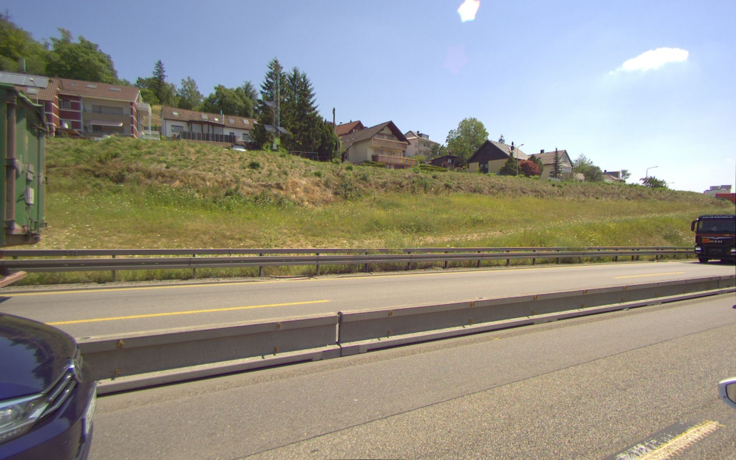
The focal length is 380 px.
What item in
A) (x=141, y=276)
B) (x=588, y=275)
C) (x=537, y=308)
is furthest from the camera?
(x=588, y=275)

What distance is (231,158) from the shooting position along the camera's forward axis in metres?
36.0

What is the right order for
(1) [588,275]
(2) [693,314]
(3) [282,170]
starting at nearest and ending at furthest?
(2) [693,314], (1) [588,275], (3) [282,170]

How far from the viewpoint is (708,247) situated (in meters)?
24.8

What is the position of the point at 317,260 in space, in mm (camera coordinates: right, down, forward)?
(-1836, 922, 13020)

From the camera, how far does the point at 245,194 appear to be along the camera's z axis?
100 ft

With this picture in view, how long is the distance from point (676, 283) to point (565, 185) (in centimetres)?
5972

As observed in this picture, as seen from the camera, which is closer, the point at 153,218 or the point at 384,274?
the point at 384,274

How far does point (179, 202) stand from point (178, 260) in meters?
19.6

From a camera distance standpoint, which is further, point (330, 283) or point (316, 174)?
point (316, 174)

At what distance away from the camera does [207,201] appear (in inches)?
1120

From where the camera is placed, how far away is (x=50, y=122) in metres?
6.56

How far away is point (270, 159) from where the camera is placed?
1511 inches

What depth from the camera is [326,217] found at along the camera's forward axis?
89.8 feet

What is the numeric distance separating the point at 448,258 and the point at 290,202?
18189 millimetres

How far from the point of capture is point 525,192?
57.3 meters

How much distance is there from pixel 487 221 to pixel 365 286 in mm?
27229

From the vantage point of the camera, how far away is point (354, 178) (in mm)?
44932

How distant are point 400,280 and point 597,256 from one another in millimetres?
17079

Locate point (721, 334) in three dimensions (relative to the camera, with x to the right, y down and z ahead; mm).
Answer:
(5361, 1494, 5776)

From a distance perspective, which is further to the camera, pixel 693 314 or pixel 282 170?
pixel 282 170

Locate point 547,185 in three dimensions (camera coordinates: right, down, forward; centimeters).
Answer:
(2866, -730, 6113)

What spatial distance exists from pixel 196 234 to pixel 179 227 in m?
1.33
